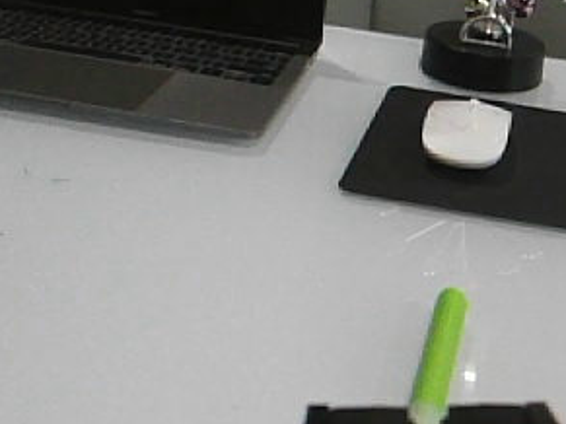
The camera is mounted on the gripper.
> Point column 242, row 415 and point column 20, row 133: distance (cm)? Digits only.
30.9
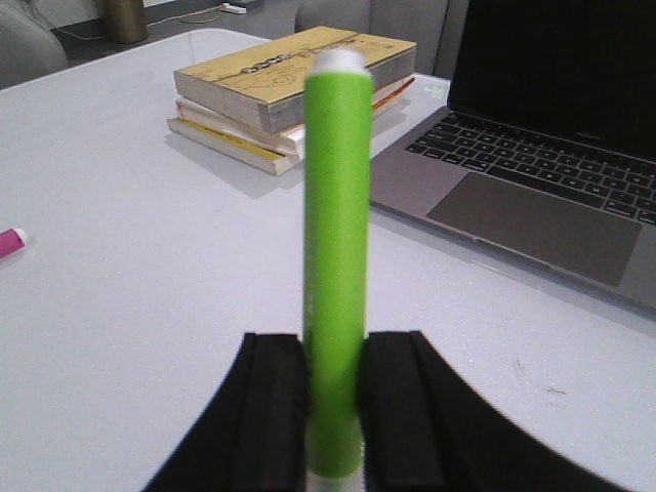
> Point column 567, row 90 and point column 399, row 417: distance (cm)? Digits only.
48.4
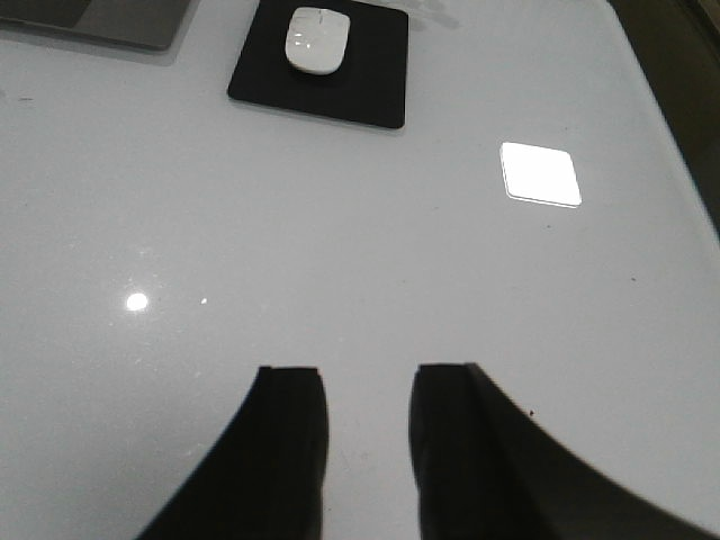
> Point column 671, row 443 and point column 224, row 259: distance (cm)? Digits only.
32.8
